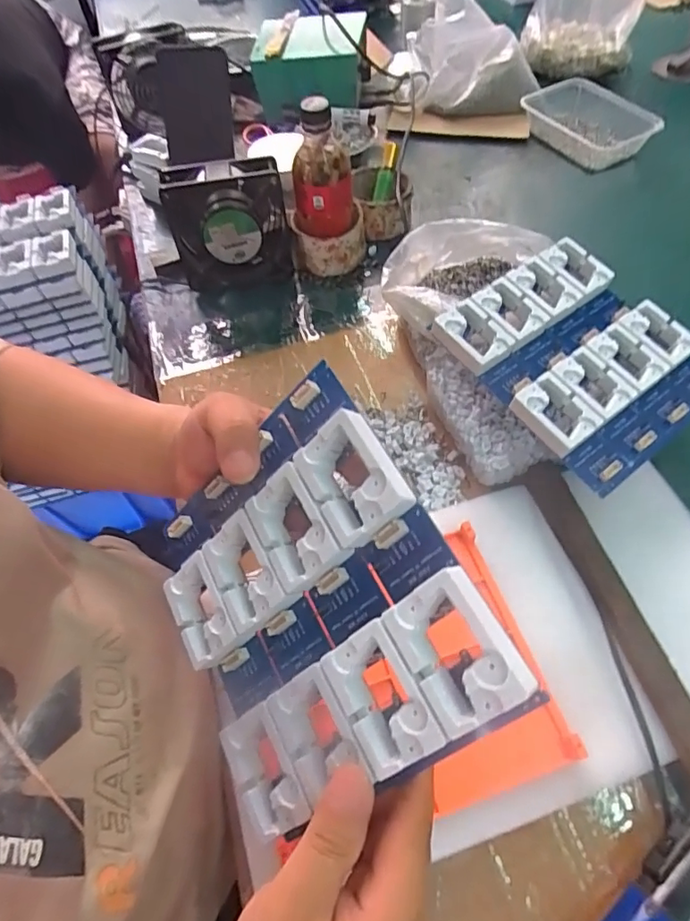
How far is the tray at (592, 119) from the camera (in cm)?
71.4
